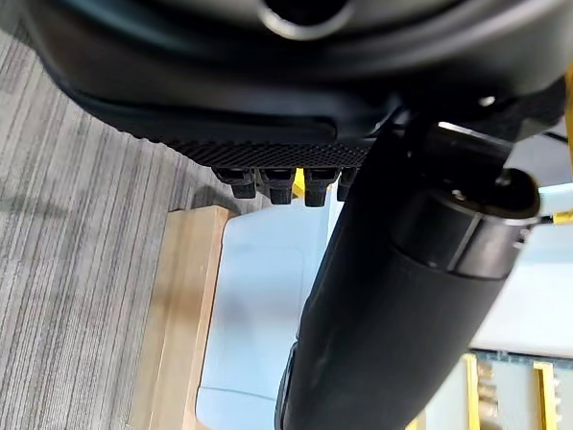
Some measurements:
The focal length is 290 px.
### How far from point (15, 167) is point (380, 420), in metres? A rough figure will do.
0.73 metres

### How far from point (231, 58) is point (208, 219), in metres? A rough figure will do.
0.68 metres

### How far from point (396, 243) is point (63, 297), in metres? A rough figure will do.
0.74 metres

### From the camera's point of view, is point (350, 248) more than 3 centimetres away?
yes

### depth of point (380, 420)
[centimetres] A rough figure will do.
7 centimetres

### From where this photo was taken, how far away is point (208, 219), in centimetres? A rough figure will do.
70 centimetres

